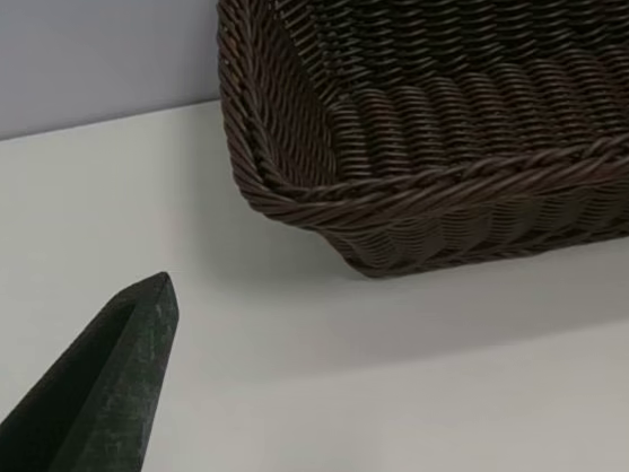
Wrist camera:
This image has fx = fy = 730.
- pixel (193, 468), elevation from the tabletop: 0.0 cm.
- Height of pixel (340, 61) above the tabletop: 3.0 cm.
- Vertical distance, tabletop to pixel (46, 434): 23.1 cm.
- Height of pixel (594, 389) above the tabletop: 0.0 cm.
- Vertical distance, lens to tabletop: 30.4 cm.
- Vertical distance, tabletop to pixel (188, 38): 4.6 cm.
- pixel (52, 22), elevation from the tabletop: 7.3 cm.
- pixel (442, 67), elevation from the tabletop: 1.6 cm.
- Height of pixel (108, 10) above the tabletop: 7.3 cm.
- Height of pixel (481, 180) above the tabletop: 10.0 cm.
